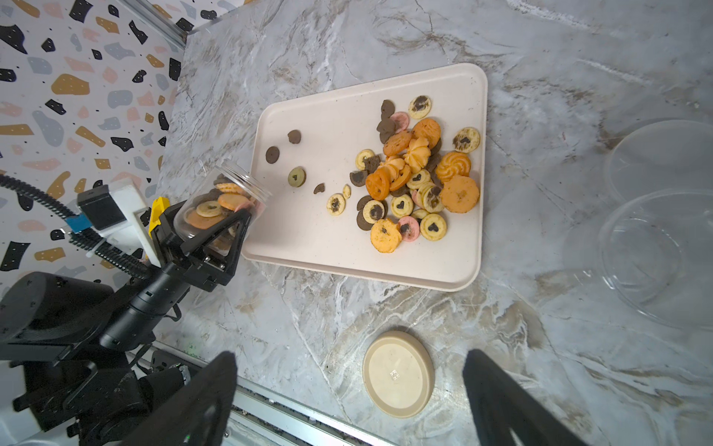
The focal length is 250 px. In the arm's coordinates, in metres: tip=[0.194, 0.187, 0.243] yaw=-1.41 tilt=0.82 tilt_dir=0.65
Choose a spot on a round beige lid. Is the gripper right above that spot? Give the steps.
Round beige lid: pixel (399, 373)
Spot straight below the gripper: (439, 311)
Error right in the picture ≈ -0.046 m
Error up in the picture ≈ -0.063 m
Picture right, in the arm's axes = (cos(yaw), sin(yaw)) = (cos(-1.41), sin(-1.41)) = (0.160, -0.987)
Picture up, in the arm's axes = (-sin(yaw), cos(yaw)) = (0.987, 0.160)
Move = error right · picture right + error up · picture up = -0.046 · (0.160, -0.987) + (-0.063) · (0.987, 0.160) = (-0.070, 0.035) m
Goal = tip + move = (0.194, 0.187) + (-0.070, 0.035) = (0.124, 0.222) m
Distance to move = √((-0.070)² + 0.035²) = 0.078 m
Lined up (within 0.02 m)? 0.078 ≥ 0.02, so no
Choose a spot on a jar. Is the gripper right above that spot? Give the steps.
Jar: pixel (220, 200)
Spot straight below the gripper: (439, 311)
Error right in the picture ≈ -0.233 m
Error up in the picture ≈ 0.121 m
Picture right, in the arm's axes = (cos(yaw), sin(yaw)) = (cos(-1.41), sin(-1.41)) = (0.160, -0.987)
Picture up, in the arm's axes = (-sin(yaw), cos(yaw)) = (0.987, 0.160)
Move = error right · picture right + error up · picture up = -0.233 · (0.160, -0.987) + 0.121 · (0.987, 0.160) = (0.082, 0.249) m
Goal = tip + move = (0.194, 0.187) + (0.082, 0.249) = (0.276, 0.436) m
Distance to move = √(0.082² + 0.249²) = 0.262 m
Lined up (within 0.02 m)? 0.262 ≥ 0.02, so no
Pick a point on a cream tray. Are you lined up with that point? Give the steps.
Cream tray: pixel (328, 246)
Spot straight below the gripper: (439, 311)
Error right in the picture ≈ -0.151 m
Error up in the picture ≈ 0.078 m
Picture right, in the arm's axes = (cos(yaw), sin(yaw)) = (cos(-1.41), sin(-1.41)) = (0.160, -0.987)
Picture up, in the arm's axes = (-sin(yaw), cos(yaw)) = (0.987, 0.160)
Move = error right · picture right + error up · picture up = -0.151 · (0.160, -0.987) + 0.078 · (0.987, 0.160) = (0.053, 0.162) m
Goal = tip + move = (0.194, 0.187) + (0.053, 0.162) = (0.247, 0.349) m
Distance to move = √(0.053² + 0.162²) = 0.170 m
Lined up (within 0.02 m)? 0.170 ≥ 0.02, so no
